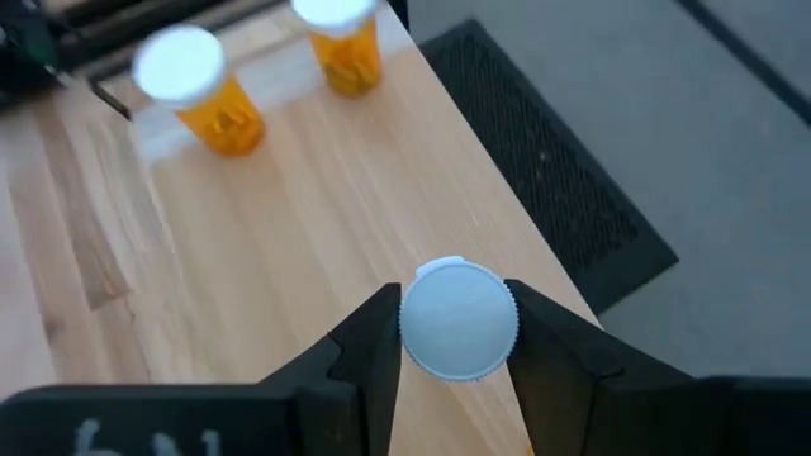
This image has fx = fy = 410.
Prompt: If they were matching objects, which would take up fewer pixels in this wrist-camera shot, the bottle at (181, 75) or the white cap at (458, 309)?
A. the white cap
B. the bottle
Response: B

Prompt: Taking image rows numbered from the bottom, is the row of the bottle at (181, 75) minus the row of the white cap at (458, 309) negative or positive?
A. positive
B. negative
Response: A

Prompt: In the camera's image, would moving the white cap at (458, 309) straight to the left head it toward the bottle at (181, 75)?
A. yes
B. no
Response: A

